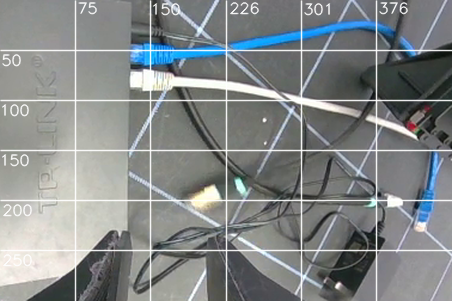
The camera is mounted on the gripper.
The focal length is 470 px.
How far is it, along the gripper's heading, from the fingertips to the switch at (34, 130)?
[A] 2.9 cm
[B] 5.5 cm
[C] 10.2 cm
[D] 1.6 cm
[C] 10.2 cm
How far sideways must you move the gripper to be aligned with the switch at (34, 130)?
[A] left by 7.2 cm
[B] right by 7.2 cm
[A] left by 7.2 cm
